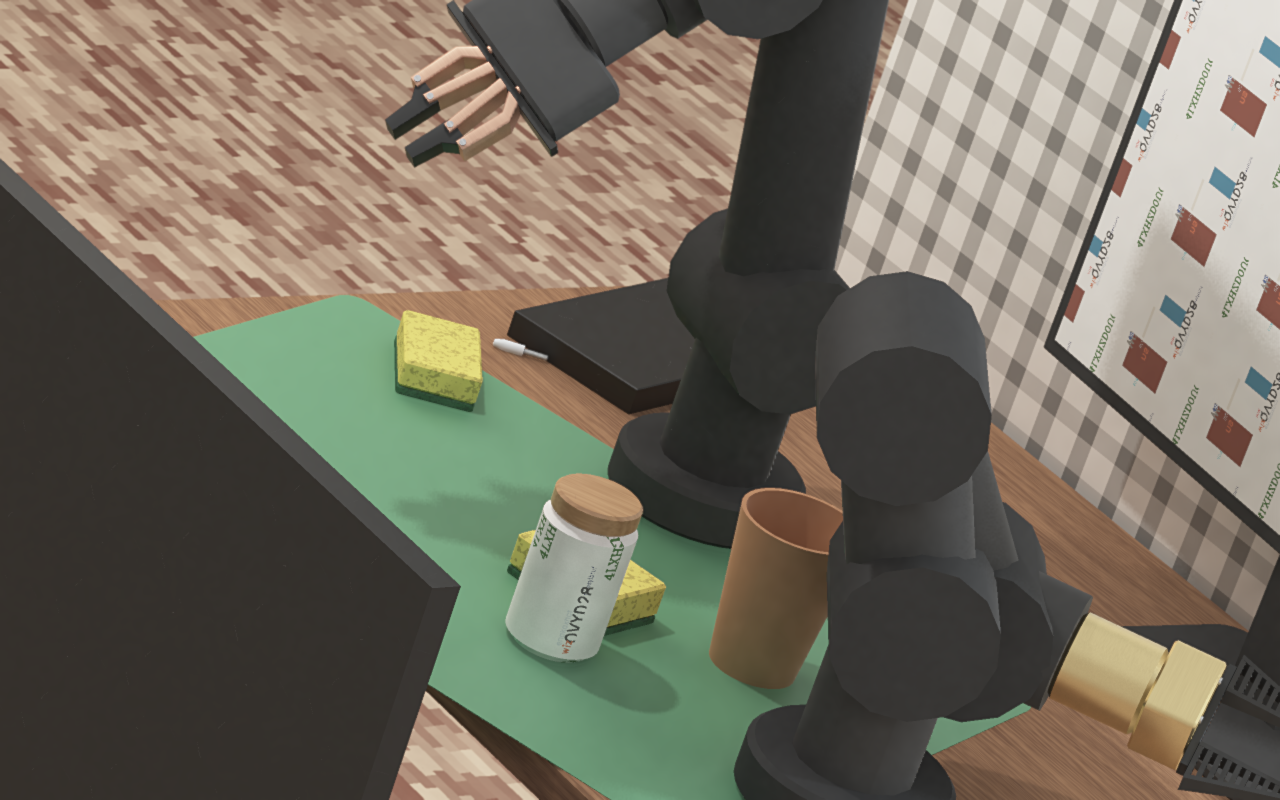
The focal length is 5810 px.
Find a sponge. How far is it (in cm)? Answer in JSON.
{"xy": [438, 361], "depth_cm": 402.5}
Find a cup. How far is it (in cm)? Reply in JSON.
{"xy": [774, 587], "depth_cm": 375.0}
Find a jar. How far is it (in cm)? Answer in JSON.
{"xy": [574, 568], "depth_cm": 369.7}
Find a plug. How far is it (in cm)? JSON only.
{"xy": [517, 349], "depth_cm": 413.8}
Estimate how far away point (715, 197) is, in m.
6.856
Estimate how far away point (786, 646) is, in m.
3.773
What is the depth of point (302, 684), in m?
3.239
